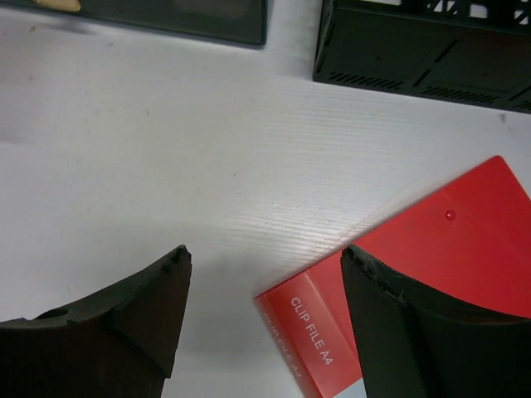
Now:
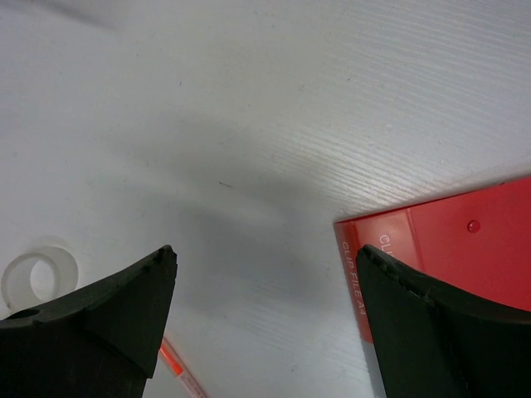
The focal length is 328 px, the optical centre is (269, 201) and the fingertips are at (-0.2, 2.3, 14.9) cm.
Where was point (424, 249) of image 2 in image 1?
[332, 302]
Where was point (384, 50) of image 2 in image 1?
[257, 147]
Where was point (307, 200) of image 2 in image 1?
[225, 284]
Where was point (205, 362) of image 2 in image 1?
out of view
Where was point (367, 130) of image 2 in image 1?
[259, 212]
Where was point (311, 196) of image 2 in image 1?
[229, 279]
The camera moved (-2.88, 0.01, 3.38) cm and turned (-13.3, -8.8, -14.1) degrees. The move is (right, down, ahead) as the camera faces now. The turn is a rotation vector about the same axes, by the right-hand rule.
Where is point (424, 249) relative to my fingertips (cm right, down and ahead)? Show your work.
In image 1: (332, 302)
Lens distortion: small
Without the rotation = (332, 302) rotated by (13.3, 8.8, 14.1) degrees = (364, 244)
Shift in x = 364 − 424 = -60 px
Pixels from centre = 364 − 269 = 95 px
Depth = (focal length × move right − pixels from centre × move ahead) ÷ shift = (328 × (-2.88) − 95 × 3.38) ÷ (-60) = (-944.64 − 321.1) ÷ (-60) = -1265.74 ÷ (-60) = 21.1 cm
Right of the camera = (x − centre x) × depth ÷ focal length = (424 − 269) × 21.1 ÷ 328 = 10.0 cm
Down from the camera = (y − centre y) × depth ÷ focal length = (249 − 201) × 21.1 ÷ 328 = 3.1 cm
From the fingertips = (right, down, depth) − fingertips = (10.0, 3.1, 21.1) − (-0.2, 2.3, 14.9) = (10.2, 0.8, 6.2) cm
Between the fingers? no
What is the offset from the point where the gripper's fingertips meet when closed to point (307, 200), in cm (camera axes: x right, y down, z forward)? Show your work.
In image 1: (225, 284)
Lens distortion: small
Without the rotation = (225, 284) rotated by (13.3, 8.8, 14.1) degrees = (267, 200)
Shift in x = 267 − 307 = -40 px
Pixels from centre = 267 − 269 = -2 px
Depth = (focal length × move right − pixels from centre × move ahead) ÷ shift = (328 × (-2.88) − (-2) × 3.38) ÷ (-40) = (-944.64 − (-6.76)) ÷ (-40) = -937.88 ÷ (-40) = 23.4 cm
Right of the camera = (x − centre x) × depth ÷ focal length = (307 − 269) × 23.4 ÷ 328 = 2.7 cm
Down from the camera = (y − centre y) × depth ÷ focal length = (200 − 201) × 23.4 ÷ 328 = -0.1 cm
From the fingertips = (right, down, depth) − fingertips = (2.7, -0.1, 23.4) − (-0.2, 2.3, 14.9) = (2.9, -2.4, 8.5) cm
Between the fingers? no
